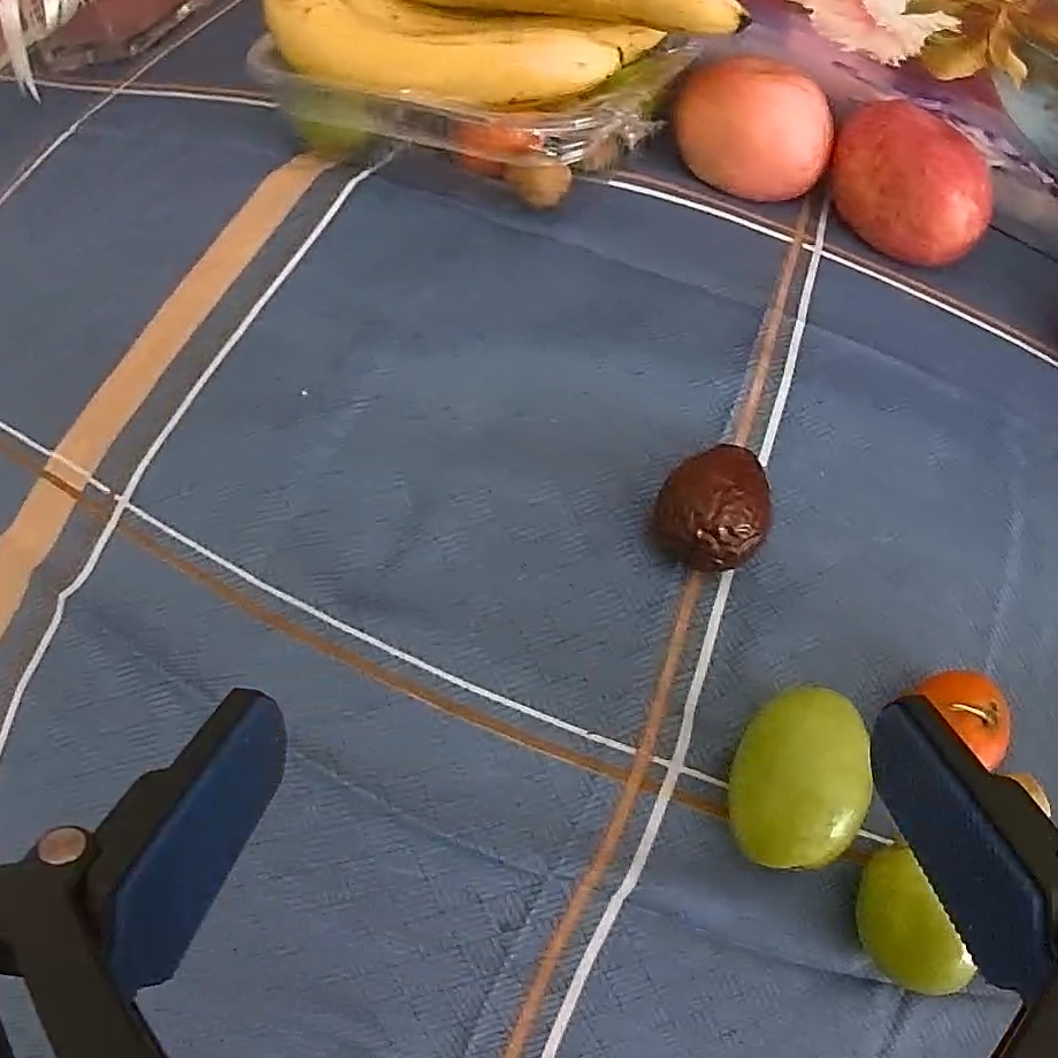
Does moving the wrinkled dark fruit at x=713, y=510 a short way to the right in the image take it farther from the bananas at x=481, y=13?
yes

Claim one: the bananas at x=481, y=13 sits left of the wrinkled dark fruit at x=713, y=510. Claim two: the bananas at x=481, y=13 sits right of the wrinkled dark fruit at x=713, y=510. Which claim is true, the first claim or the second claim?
the first claim

